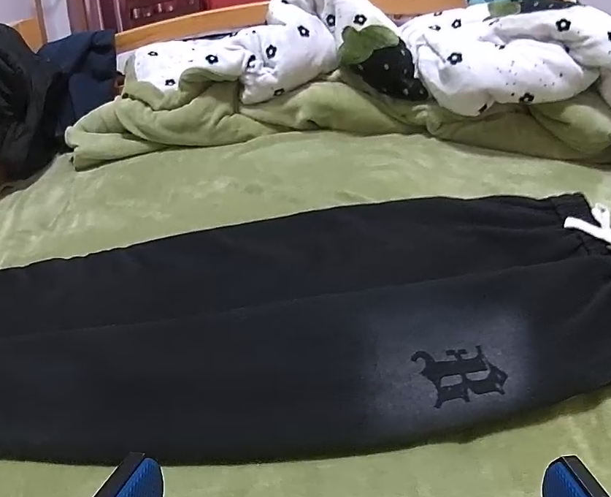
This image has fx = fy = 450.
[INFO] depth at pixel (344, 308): 15.1 in
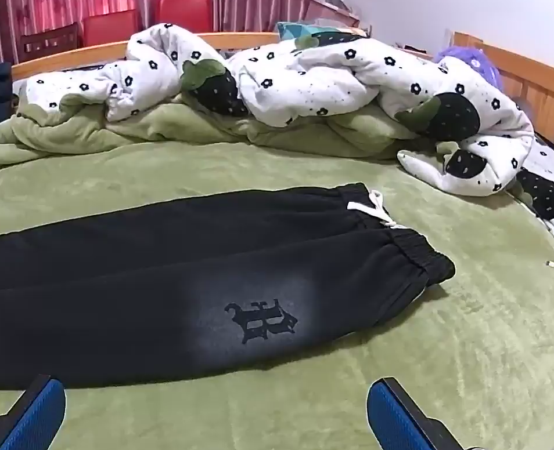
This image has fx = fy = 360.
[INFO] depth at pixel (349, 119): 31.0 in
